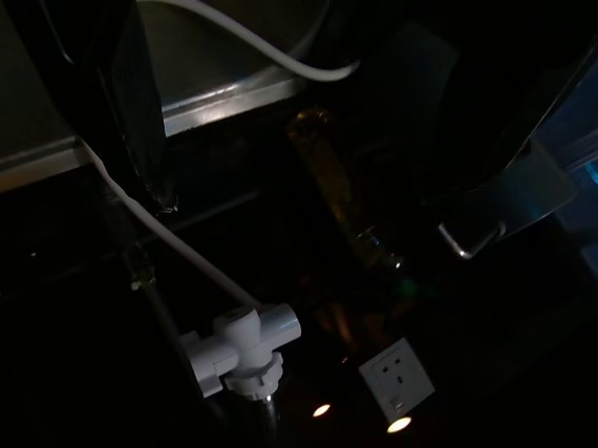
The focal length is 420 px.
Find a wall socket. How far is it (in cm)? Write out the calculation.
Pixel: (399, 382)
Edge pixels: (382, 352), (413, 407)
Apparent span = √((413 - 382)² + (407 - 352)²) = 63 px
Actual span ≈ 7.8 cm
Depth = focal length × actual span / apparent span = 420 × 7.8 / 63 = 52.0 cm
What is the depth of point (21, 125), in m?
0.392
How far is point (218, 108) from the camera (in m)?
0.458
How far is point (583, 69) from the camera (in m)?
0.066
